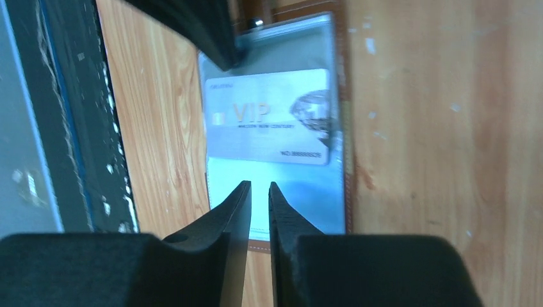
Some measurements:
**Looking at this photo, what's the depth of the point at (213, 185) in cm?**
19.6 cm

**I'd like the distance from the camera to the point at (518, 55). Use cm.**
12.6 cm

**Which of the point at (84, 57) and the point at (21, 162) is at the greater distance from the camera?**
the point at (21, 162)

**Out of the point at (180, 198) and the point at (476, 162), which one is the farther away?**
the point at (180, 198)

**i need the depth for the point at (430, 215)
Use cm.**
15.5 cm

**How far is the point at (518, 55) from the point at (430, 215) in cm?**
8.9 cm

